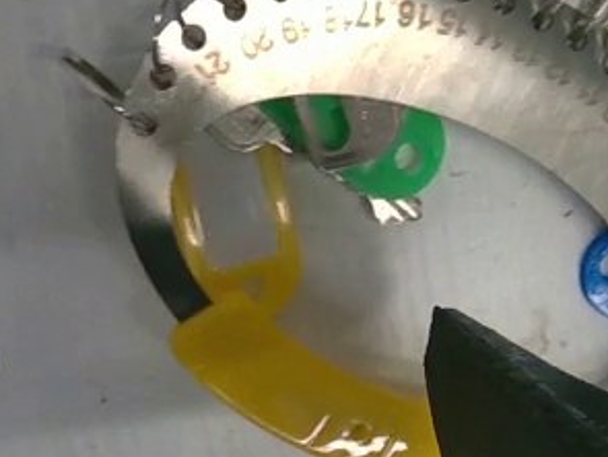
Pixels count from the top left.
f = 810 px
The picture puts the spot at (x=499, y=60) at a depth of 5.7 inches.
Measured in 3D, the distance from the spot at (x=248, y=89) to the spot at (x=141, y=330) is 2.1 inches.
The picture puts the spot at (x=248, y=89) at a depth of 5.4 inches.
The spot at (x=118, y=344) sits 6.3 inches from the camera.
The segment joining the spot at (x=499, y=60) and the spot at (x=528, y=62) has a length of 0.2 inches.
